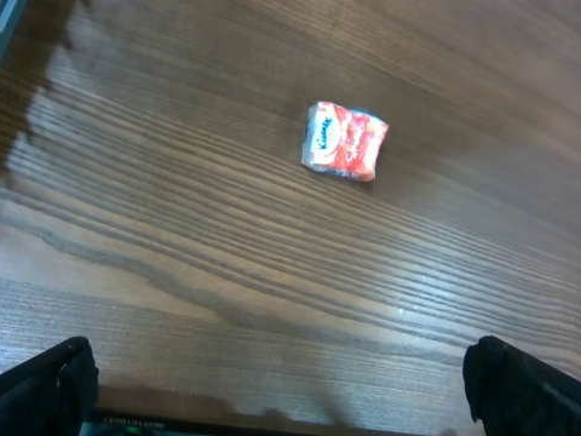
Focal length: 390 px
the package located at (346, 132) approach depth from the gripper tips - 0.262m
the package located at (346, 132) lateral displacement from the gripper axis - 0.052m right
